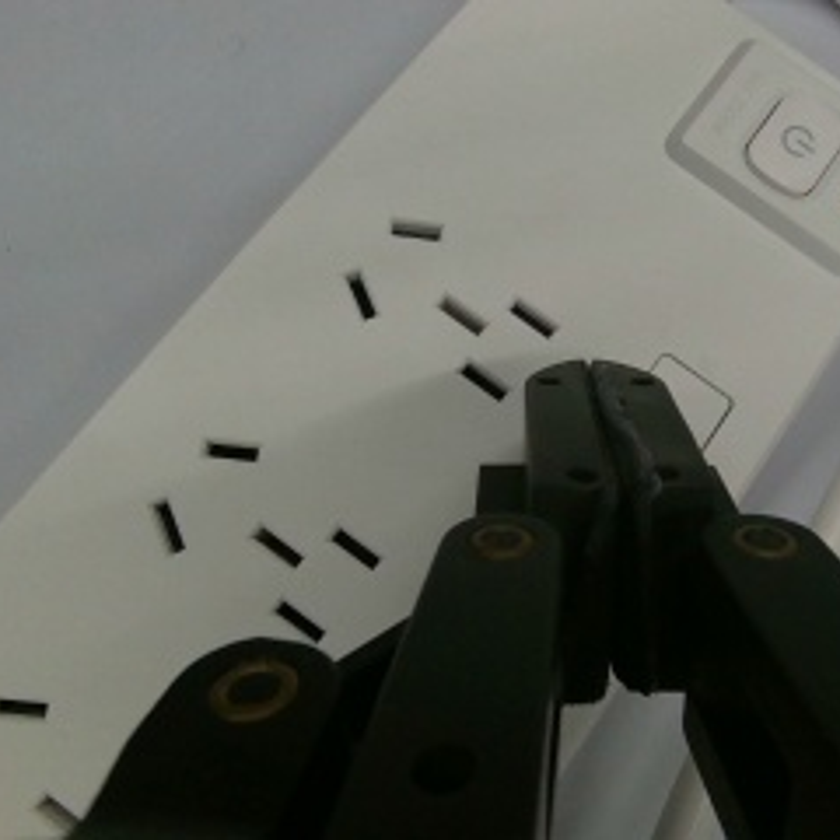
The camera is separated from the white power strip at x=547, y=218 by 12.3 centimetres.
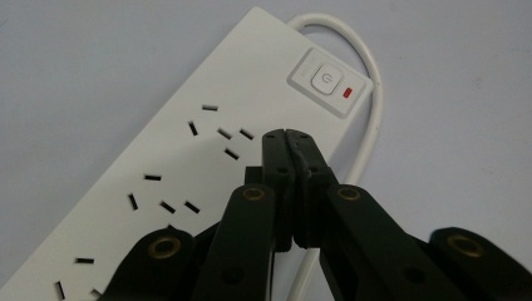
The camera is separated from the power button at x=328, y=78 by 14.9 centimetres.
